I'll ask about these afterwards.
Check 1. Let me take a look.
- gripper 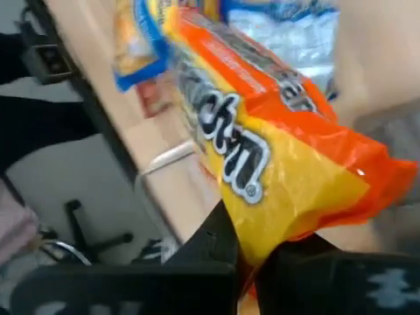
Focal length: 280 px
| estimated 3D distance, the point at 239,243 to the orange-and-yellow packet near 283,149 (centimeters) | 2.5 |
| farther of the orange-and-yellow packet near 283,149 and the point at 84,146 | point at 84,146 |
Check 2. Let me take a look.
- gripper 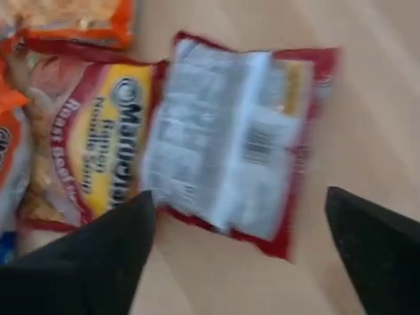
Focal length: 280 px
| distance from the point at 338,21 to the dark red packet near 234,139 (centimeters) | 12.7 |
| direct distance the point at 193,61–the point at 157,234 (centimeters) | 13.7 |
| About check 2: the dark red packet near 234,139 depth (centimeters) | 18.5 |
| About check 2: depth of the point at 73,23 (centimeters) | 21.6 |
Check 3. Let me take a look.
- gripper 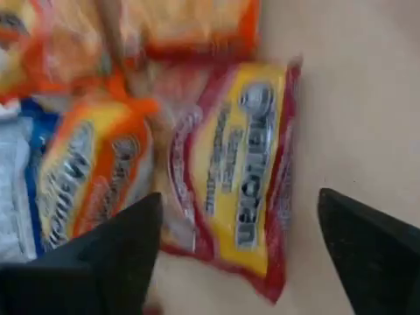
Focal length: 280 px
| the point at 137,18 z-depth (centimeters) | 21.2 |
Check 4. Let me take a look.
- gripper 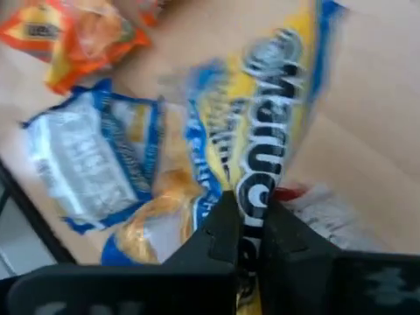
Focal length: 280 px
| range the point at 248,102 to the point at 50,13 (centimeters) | 29.0 |
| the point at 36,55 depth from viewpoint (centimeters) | 31.7 |
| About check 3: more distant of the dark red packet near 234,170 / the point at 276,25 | point at 276,25 |
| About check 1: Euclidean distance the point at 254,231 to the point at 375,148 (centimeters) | 3.5 |
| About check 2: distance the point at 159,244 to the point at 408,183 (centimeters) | 19.3 |
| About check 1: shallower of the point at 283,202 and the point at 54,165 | point at 283,202 |
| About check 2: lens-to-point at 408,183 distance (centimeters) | 20.1 |
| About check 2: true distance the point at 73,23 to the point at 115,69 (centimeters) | 5.1 |
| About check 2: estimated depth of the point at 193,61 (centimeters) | 20.1 |
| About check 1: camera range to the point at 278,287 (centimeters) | 6.6 |
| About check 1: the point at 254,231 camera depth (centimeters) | 7.2 |
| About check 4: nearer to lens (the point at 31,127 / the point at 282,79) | point at 282,79 |
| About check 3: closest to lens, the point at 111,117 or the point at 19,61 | point at 111,117 |
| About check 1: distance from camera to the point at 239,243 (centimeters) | 6.8 |
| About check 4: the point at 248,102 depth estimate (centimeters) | 9.3 |
